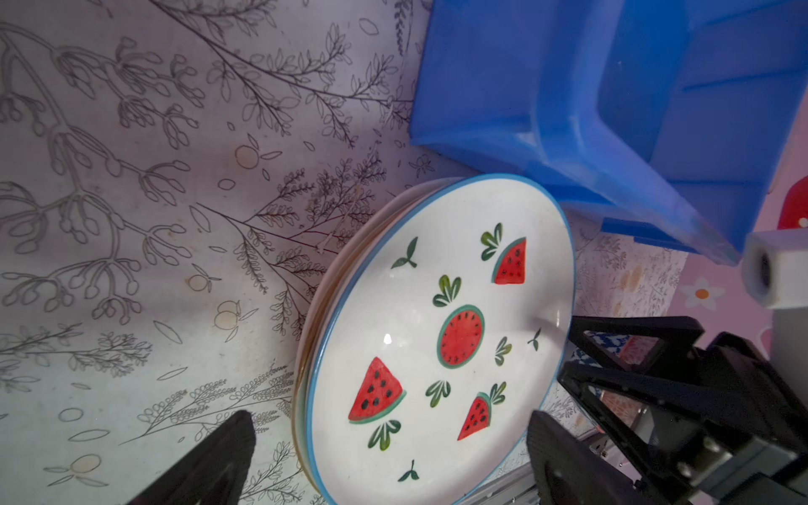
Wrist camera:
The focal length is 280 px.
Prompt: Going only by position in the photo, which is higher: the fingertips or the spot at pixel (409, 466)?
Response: the fingertips

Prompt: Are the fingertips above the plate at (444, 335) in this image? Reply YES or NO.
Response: NO

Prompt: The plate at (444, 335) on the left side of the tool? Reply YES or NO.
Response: NO

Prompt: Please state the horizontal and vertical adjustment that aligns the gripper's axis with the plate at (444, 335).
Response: right by 3.3 centimeters / down by 2.5 centimeters

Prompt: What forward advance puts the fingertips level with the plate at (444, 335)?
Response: 7.3 centimeters

